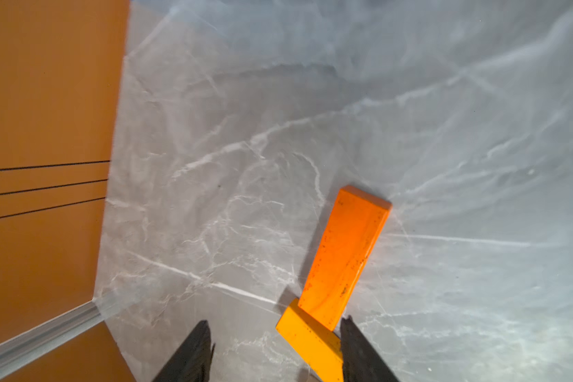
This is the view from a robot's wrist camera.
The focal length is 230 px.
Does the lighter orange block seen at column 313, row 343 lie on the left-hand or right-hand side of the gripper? Right
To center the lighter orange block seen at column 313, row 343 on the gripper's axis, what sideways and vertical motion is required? 0.027 m right, 0.076 m down
